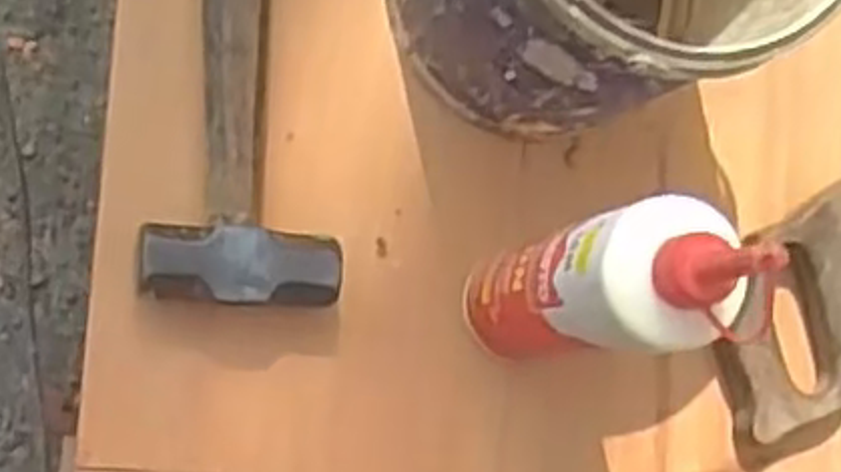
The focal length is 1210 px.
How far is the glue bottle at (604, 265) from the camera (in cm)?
57.5
